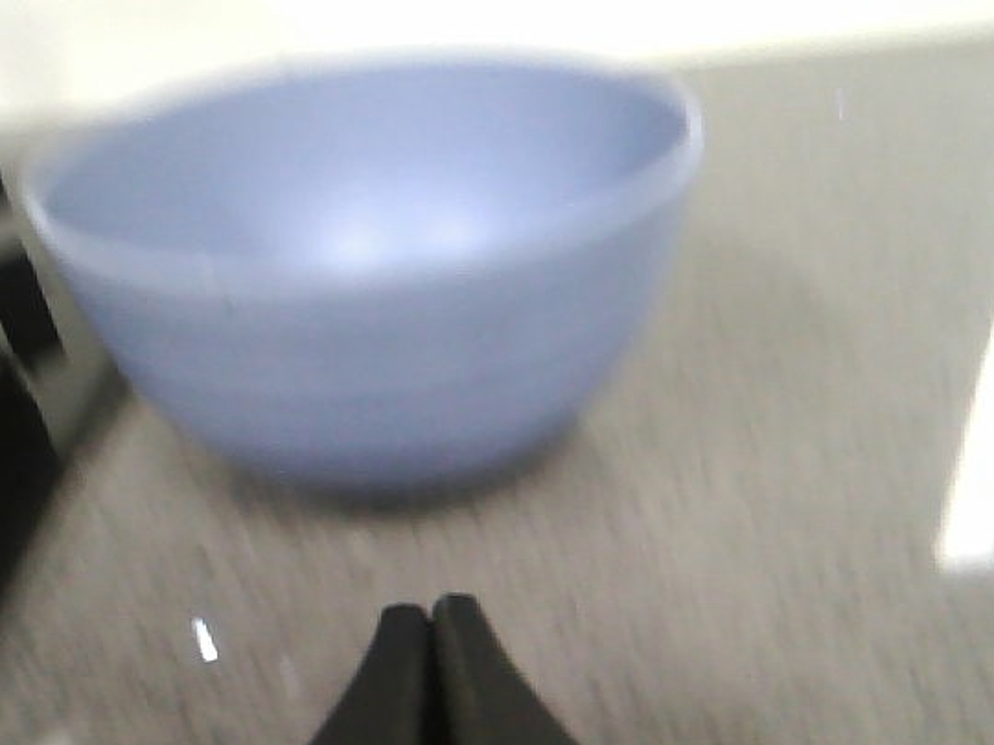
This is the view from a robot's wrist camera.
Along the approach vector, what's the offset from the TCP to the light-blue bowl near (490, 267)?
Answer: The light-blue bowl near (490, 267): 4.5 centimetres.
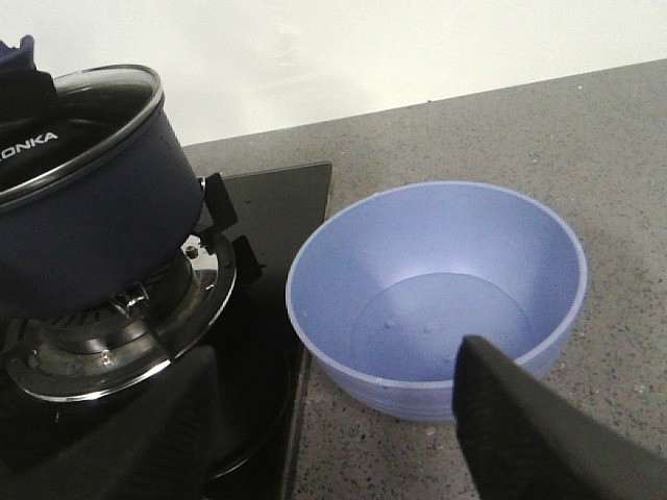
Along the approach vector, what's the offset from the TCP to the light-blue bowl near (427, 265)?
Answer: The light-blue bowl near (427, 265): 20.5 centimetres.
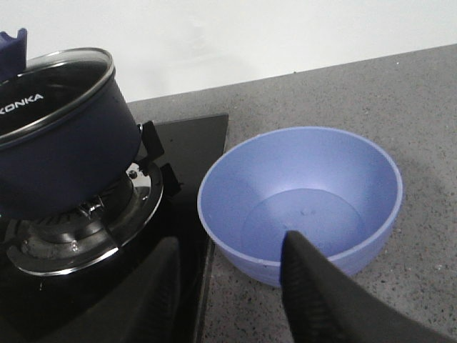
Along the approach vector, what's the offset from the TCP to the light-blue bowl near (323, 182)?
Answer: The light-blue bowl near (323, 182): 19.8 centimetres.
